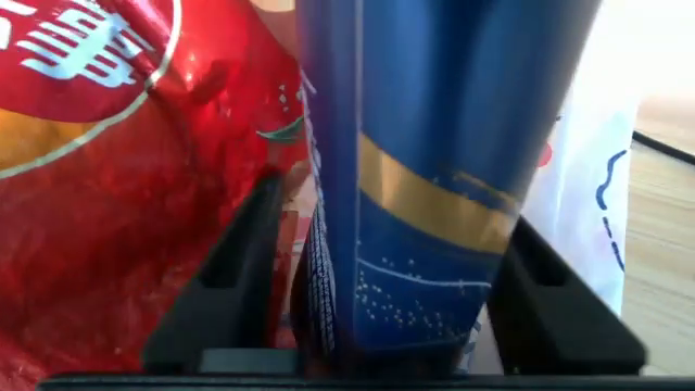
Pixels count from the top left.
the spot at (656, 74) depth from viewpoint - 30cm
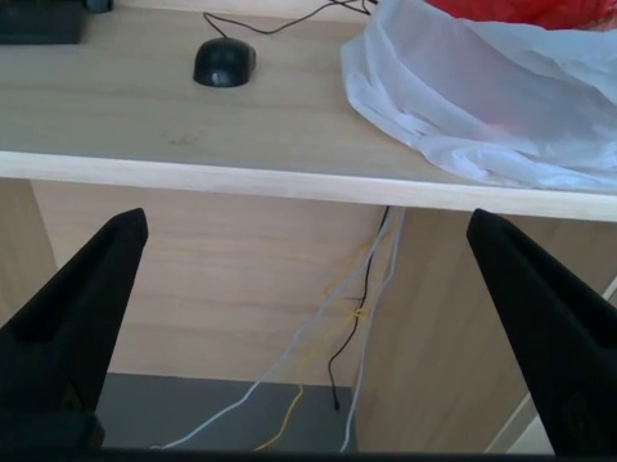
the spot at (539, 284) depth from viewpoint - 10cm
